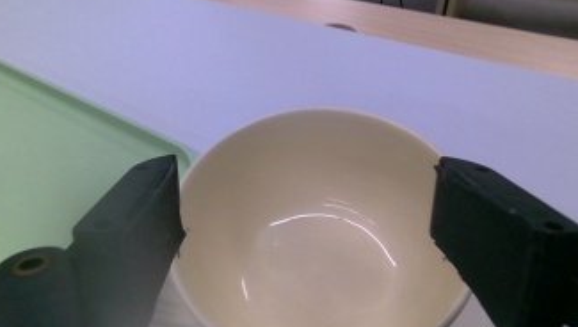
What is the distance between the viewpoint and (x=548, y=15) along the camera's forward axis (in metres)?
1.232

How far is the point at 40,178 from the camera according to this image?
27.4 centimetres

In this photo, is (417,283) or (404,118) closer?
(417,283)

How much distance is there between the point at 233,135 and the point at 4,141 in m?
0.240

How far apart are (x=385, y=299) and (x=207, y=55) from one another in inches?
11.07

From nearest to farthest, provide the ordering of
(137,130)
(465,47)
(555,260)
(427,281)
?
(555,260) → (427,281) → (137,130) → (465,47)

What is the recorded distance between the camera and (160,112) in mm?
318

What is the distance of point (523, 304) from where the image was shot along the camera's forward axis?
0.236 feet

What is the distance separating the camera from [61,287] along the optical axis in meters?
0.059

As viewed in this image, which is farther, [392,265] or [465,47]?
[465,47]

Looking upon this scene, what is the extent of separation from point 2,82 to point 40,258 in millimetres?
397

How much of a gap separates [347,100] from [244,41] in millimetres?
140

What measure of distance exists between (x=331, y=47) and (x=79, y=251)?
337 mm

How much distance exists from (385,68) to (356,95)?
4.6cm

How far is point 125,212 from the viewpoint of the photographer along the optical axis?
0.074 meters

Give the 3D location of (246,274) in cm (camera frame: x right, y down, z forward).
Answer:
(-2.2, 5.8, 20.3)

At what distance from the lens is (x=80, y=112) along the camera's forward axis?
319 mm

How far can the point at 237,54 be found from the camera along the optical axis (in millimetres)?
374

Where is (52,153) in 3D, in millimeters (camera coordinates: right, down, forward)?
(-183, -8, 290)

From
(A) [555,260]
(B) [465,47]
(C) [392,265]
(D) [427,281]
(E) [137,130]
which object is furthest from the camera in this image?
(B) [465,47]

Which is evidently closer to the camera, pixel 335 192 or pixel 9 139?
pixel 335 192

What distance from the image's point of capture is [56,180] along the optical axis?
27.1cm

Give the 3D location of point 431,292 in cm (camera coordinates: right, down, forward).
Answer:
(6.3, 5.7, 17.5)
